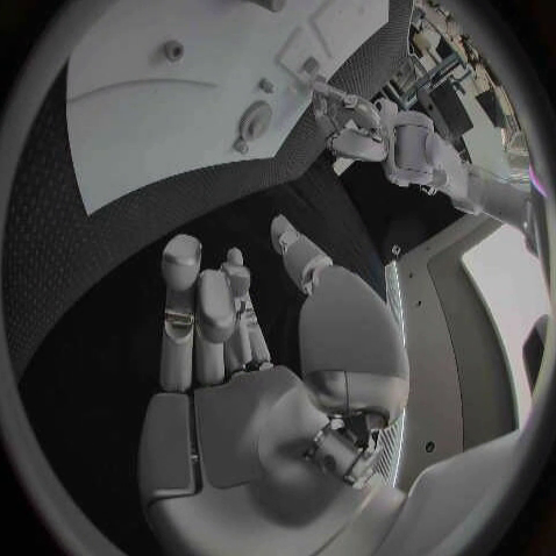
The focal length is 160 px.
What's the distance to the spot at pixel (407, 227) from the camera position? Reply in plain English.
The z-distance from the camera to the spot at pixel (407, 227) is 200.0 cm.

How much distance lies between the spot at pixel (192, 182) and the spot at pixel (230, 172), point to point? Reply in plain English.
From the spot at pixel (192, 182) to the spot at pixel (230, 172) it is 9.5 cm.

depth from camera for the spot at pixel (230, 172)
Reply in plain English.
The estimated depth of the spot at pixel (230, 172) from the camera is 29.0 cm.

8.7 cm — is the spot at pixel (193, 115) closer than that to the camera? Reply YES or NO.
NO

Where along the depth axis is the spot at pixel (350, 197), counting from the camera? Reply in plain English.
The spot at pixel (350, 197) appears at a camera distance of 217.3 cm.

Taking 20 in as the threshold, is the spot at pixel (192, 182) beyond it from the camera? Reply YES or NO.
NO

